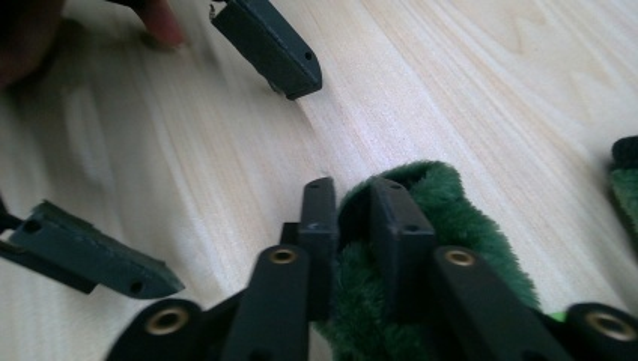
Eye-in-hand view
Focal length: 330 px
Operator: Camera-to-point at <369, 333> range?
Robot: Roughly 7.7 cm.
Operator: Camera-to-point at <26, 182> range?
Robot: Roughly 12.4 cm.
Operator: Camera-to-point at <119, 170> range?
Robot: Roughly 12.5 cm.
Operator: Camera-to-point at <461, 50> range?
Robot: Roughly 14.6 cm.
